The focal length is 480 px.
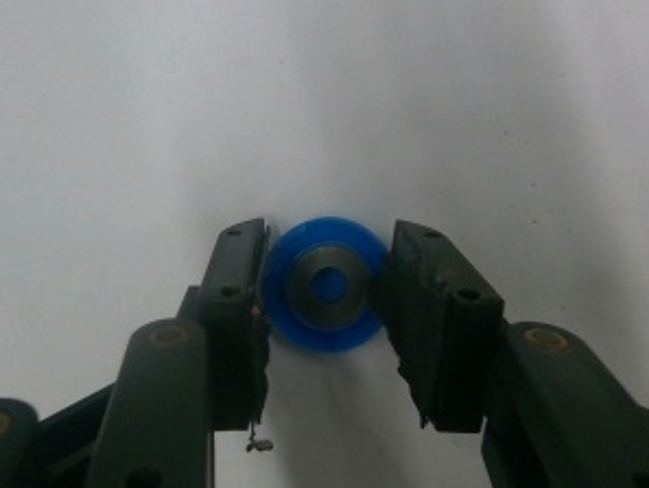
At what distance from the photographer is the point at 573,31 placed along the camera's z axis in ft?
0.38

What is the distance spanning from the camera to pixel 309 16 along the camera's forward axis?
0.11 metres

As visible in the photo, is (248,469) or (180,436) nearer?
(180,436)

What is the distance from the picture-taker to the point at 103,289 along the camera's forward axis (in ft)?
0.35

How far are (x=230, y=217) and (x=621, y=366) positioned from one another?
0.10m

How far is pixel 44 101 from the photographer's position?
4.07 inches

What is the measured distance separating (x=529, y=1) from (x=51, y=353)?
5.46 inches

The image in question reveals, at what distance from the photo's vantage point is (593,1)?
11.5 cm

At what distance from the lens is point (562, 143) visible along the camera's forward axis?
0.12 metres

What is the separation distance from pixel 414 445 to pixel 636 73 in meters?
0.10

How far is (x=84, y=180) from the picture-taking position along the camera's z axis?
0.10 meters

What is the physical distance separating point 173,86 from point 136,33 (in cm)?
1.5

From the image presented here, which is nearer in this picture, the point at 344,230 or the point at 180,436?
the point at 180,436

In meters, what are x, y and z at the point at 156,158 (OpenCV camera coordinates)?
(-0.039, -0.020, 0.106)

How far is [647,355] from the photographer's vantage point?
0.12 metres

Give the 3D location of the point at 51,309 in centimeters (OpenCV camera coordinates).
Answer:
(-6.4, 1.5, 10.5)

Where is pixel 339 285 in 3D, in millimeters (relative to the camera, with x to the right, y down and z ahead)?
(3, 8, 94)

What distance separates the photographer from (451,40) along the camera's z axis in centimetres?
11.2

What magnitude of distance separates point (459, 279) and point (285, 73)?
63 mm

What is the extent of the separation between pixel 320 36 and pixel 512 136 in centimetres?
5.1
